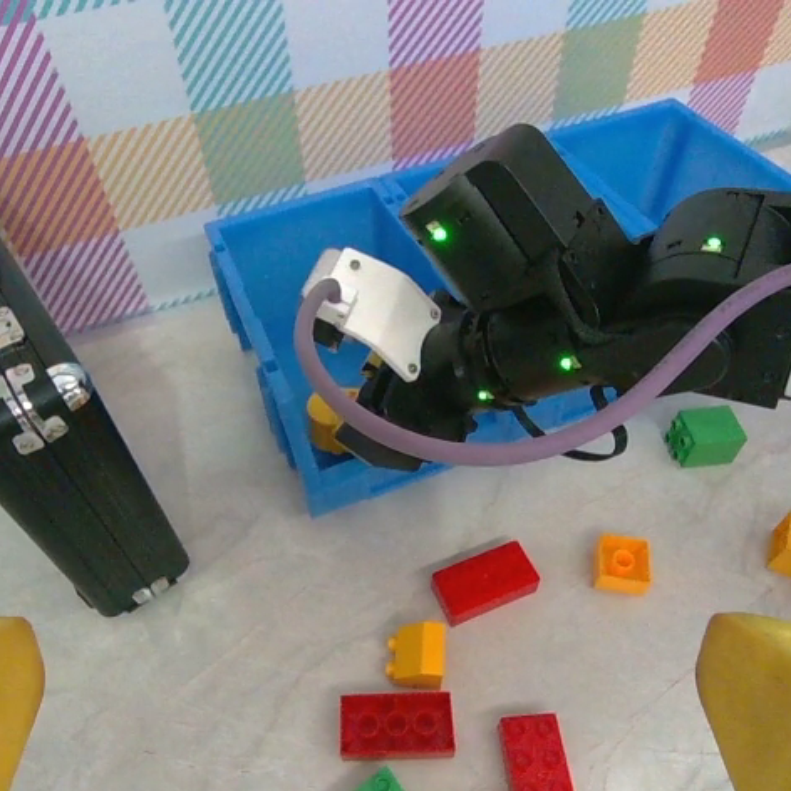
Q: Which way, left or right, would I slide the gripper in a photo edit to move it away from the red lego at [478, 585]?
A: left
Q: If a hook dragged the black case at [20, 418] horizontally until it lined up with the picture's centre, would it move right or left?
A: right
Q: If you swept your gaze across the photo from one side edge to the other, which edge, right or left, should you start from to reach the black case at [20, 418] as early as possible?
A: left
